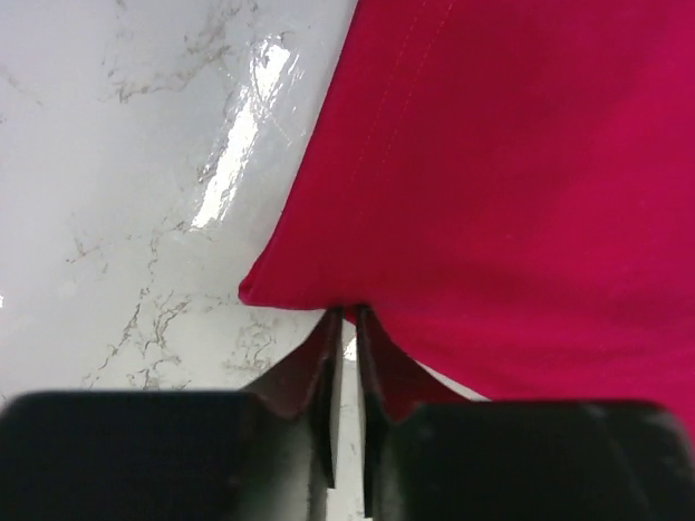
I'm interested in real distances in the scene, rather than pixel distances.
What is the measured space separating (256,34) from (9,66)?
2.81 inches

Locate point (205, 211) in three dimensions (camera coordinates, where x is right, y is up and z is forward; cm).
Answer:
(-4.5, 1.6, 14.0)

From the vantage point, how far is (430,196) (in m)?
0.14

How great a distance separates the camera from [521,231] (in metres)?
0.14

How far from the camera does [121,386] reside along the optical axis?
0.17 m

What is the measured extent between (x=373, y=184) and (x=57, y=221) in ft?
0.34

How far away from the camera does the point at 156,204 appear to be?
139 millimetres

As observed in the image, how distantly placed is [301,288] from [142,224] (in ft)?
0.18

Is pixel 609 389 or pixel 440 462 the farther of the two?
pixel 609 389

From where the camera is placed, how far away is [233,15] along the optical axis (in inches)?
4.73

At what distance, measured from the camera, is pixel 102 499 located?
0.03m

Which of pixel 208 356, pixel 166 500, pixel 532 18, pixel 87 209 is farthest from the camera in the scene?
pixel 208 356

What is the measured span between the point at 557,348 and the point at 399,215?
0.08 meters

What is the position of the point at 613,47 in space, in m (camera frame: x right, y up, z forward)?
(0.075, 0.060, 0.121)

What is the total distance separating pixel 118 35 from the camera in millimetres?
122

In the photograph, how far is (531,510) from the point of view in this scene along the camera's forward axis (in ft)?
0.09

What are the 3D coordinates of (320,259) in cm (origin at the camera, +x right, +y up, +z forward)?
(-0.9, 0.0, 14.5)

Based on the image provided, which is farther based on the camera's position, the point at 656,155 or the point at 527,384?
the point at 527,384

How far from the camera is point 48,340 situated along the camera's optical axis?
0.517 feet

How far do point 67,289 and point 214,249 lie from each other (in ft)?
0.18

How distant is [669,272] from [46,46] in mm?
207

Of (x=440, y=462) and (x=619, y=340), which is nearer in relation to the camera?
(x=440, y=462)

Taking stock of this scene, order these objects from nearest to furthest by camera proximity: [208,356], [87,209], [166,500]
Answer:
[166,500] → [87,209] → [208,356]
